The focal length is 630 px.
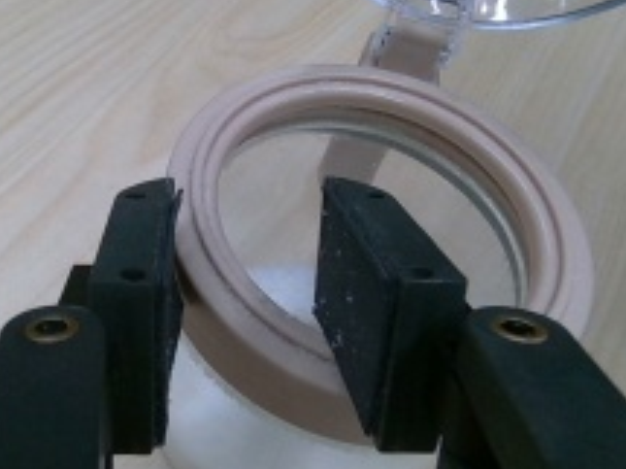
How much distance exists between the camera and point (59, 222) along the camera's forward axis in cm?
20.8

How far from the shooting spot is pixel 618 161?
29.7 centimetres

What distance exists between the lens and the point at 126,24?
0.916 feet

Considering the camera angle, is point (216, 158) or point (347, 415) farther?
point (216, 158)

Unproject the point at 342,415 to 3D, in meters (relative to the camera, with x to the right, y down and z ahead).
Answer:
(0.004, 0.028, 0.102)

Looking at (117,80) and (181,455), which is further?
(117,80)

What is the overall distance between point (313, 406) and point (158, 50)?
0.21 meters

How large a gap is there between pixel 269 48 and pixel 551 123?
13.1 cm

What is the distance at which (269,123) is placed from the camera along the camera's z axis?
14.6 cm

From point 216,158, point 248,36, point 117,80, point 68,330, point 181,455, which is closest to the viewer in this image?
point 68,330

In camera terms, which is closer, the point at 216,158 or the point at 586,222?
the point at 216,158

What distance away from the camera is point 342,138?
0.16m

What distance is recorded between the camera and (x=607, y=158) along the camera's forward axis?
0.30 m

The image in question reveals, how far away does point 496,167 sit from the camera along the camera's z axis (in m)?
0.14

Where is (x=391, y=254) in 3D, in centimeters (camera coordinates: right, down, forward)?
(1.0, 0.3, 8.7)

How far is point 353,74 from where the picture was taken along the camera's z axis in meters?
0.15

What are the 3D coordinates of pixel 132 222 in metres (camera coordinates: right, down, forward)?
(-0.027, -0.002, 0.092)

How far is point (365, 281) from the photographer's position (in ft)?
0.29

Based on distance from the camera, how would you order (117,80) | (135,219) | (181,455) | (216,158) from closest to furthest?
(135,219)
(216,158)
(181,455)
(117,80)

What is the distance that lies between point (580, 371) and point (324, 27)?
0.870 feet

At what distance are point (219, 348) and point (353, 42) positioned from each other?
0.771 ft

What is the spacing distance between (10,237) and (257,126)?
109mm

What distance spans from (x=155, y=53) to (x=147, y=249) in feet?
0.69
